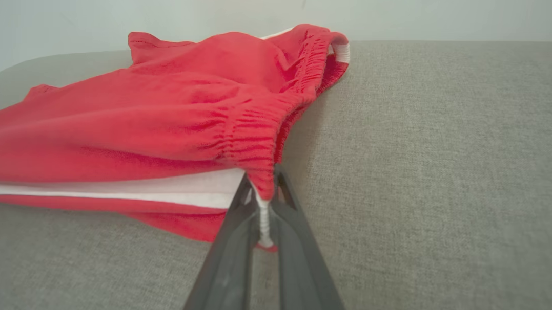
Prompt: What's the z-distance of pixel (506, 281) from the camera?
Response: 0.097 meters.

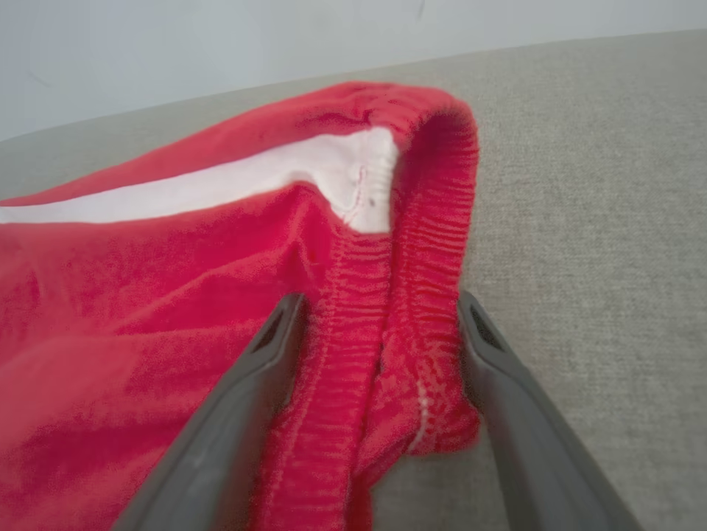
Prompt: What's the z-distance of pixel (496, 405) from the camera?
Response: 0.071 meters.

